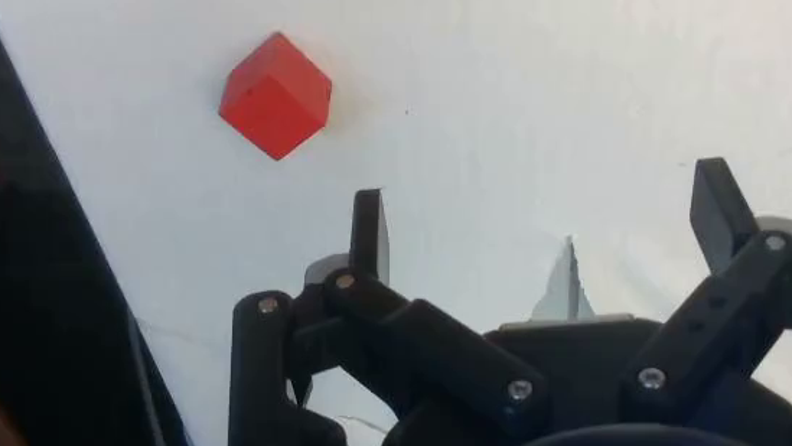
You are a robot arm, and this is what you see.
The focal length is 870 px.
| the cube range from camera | 54.3 cm |
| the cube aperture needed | 7.0 cm |
